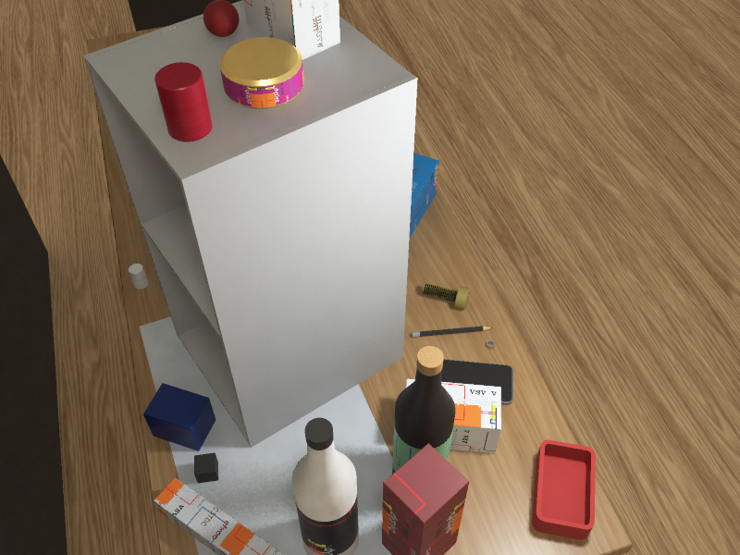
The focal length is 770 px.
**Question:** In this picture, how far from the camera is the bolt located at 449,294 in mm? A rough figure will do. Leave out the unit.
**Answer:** 1285

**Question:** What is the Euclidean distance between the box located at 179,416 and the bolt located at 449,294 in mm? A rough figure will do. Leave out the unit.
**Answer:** 477

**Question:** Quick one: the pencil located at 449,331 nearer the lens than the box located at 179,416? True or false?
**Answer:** false

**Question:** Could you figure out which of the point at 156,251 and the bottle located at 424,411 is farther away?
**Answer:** point at 156,251

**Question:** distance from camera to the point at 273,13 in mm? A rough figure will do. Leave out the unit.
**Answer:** 832

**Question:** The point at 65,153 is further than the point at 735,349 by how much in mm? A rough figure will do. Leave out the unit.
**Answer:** 521

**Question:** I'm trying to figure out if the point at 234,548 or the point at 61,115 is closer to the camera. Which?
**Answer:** point at 234,548

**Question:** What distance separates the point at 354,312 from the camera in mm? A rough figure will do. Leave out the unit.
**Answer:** 1059

